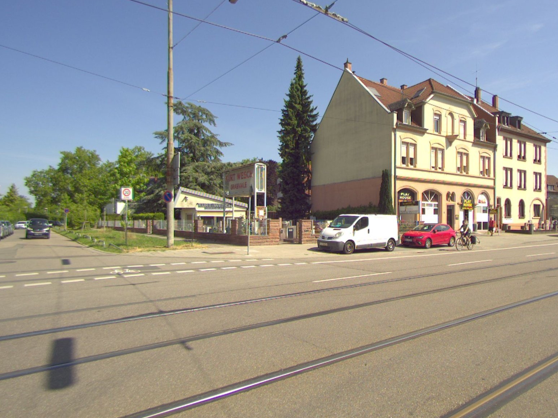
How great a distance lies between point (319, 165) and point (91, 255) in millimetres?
28161

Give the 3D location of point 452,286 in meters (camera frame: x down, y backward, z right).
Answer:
(1.64, -7.60, 3.84)

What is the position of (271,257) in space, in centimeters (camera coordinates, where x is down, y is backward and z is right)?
(183, -1397, -27)

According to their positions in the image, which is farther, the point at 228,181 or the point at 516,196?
the point at 516,196

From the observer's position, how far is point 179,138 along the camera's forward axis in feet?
233

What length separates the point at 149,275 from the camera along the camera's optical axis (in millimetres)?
9334

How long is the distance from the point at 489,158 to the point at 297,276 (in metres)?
37.1

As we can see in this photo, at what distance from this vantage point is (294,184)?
40613mm

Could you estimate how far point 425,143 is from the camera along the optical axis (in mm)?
32420

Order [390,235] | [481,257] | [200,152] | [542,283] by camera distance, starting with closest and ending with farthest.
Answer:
1. [542,283]
2. [481,257]
3. [390,235]
4. [200,152]

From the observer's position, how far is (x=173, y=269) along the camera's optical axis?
1050 cm

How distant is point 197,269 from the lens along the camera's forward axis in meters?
10.6

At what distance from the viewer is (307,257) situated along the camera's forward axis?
14.0 m

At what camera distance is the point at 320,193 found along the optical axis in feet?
127

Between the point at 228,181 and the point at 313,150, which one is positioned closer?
the point at 228,181

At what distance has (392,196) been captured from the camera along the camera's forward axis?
1183 inches

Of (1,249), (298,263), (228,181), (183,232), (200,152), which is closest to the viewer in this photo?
(298,263)

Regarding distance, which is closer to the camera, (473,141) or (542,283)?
(542,283)

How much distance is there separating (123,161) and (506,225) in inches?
1565

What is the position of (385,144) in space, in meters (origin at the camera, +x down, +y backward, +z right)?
(-5.39, -30.37, 9.25)

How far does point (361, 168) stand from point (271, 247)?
59.0 feet

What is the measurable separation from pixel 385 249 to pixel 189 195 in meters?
21.7

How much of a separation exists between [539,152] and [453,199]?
63.2ft
